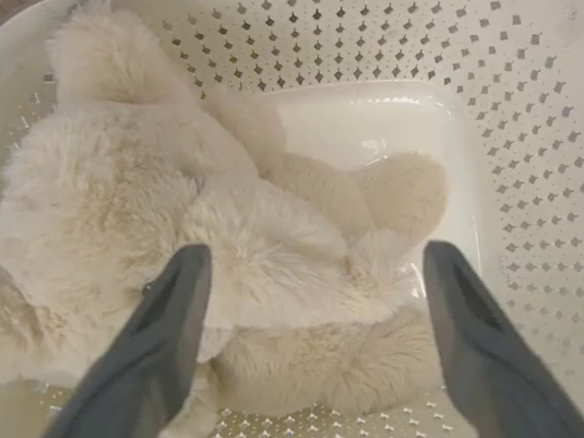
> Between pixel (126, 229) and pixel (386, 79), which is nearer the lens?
pixel (126, 229)
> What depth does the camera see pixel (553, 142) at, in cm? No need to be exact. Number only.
28
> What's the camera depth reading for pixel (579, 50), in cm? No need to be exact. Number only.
24
